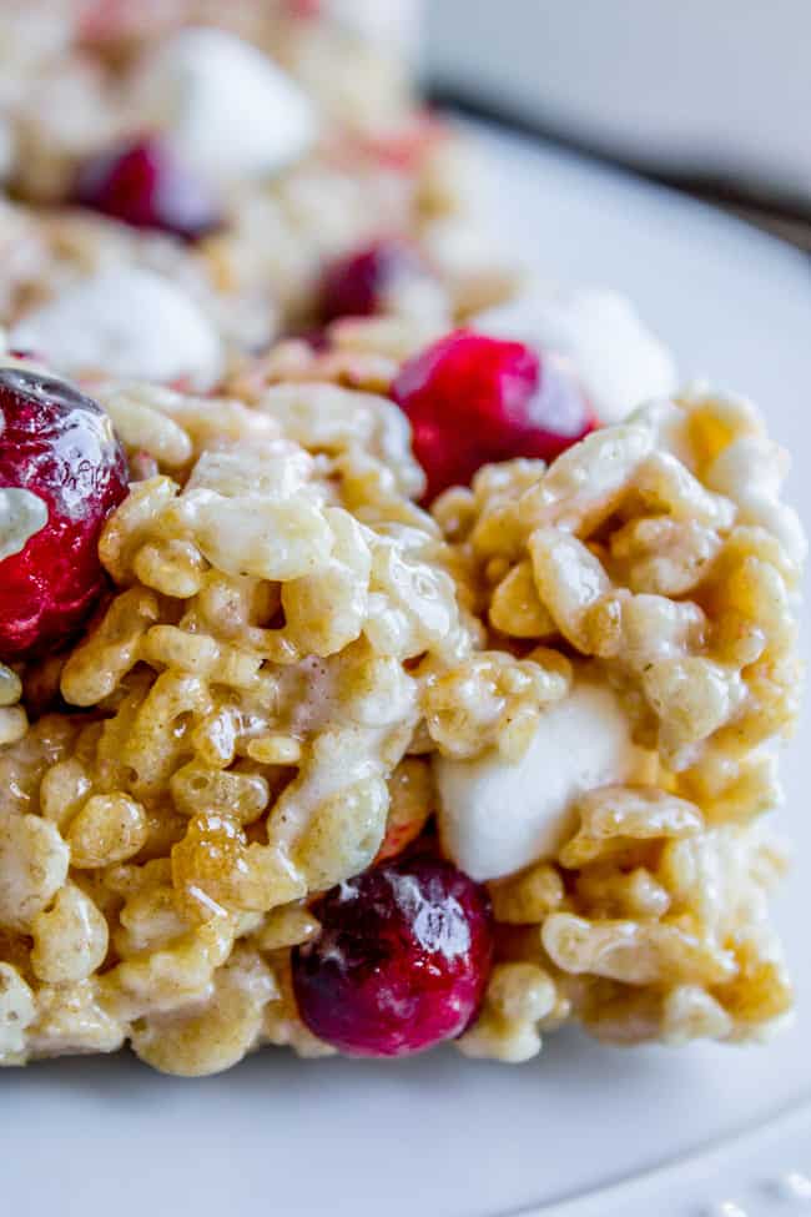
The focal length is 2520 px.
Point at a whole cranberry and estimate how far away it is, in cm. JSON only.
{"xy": [487, 405], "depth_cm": 17.4}
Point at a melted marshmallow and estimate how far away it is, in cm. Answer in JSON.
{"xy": [124, 330], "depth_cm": 19.5}
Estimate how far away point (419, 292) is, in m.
0.22
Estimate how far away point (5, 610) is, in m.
0.15
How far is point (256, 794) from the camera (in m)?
0.15
